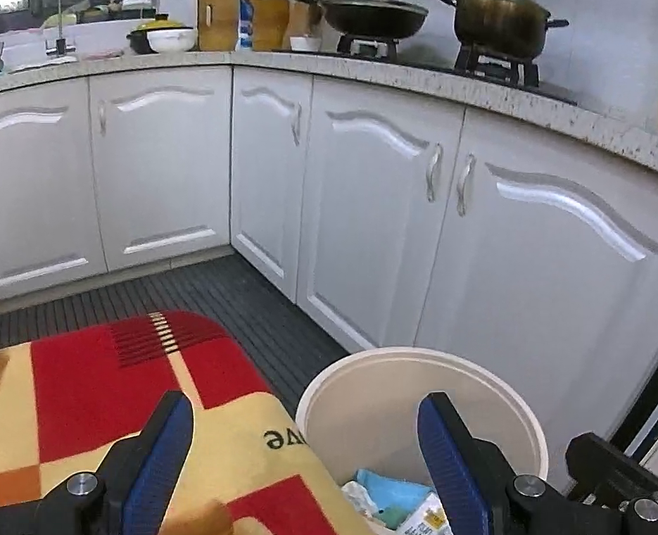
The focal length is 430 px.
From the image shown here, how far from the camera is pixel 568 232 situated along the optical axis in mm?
566

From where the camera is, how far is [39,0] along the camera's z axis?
125.4cm

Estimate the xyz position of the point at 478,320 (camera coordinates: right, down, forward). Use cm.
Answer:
(27.0, 9.3, 74.6)

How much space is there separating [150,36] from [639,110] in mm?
1461

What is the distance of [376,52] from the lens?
1011mm

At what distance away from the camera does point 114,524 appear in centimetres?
6.1

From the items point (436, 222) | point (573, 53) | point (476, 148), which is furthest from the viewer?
point (573, 53)

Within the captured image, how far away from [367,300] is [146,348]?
0.689 meters

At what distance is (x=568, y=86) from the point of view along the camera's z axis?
0.965 m

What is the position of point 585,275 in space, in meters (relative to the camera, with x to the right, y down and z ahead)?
(0.376, 0.006, 0.555)

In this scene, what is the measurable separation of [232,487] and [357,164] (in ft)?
2.543

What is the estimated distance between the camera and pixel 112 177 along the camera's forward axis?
1.215 m

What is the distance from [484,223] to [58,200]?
117.8 cm

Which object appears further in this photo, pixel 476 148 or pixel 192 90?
pixel 192 90

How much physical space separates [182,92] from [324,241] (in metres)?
0.671

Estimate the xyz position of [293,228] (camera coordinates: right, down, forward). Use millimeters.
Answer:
(-100, -110, 1207)

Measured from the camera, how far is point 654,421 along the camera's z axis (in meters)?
0.397

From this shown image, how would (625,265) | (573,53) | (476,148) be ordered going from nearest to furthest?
(625,265) → (476,148) → (573,53)

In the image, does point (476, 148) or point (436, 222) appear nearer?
point (476, 148)

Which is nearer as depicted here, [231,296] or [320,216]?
[320,216]

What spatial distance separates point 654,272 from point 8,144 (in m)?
1.482

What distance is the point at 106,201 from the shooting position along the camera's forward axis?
4.050ft

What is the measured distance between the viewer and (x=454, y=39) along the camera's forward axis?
122.0cm
